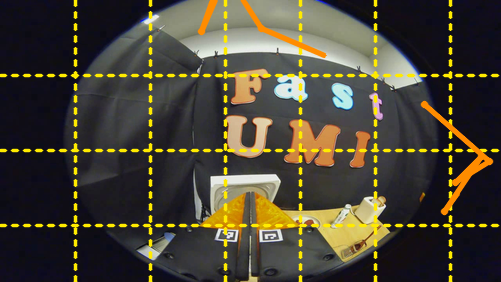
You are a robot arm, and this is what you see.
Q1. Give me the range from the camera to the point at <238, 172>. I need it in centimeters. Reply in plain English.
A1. The estimated depth of the point at <238, 172> from the camera is 87.5 cm.

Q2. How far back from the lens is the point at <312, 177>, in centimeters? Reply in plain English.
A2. From the viewpoint of this photo, the point at <312, 177> is 74.9 cm away.

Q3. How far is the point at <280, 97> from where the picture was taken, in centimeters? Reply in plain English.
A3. Along the camera's viewing axis, the point at <280, 97> is 78.2 cm out.

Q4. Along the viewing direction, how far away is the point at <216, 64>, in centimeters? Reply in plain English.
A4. The distance between the lens and the point at <216, 64> is 86.4 cm.

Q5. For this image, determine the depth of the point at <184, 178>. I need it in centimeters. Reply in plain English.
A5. The image puts the point at <184, 178> at a depth of 81.0 cm.

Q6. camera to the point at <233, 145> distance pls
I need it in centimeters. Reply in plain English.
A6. The camera's distance to the point at <233, 145> comes out to 87.0 cm.

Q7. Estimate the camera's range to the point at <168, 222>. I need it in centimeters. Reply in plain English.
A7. The distance from the camera to the point at <168, 222> is 55.2 cm.

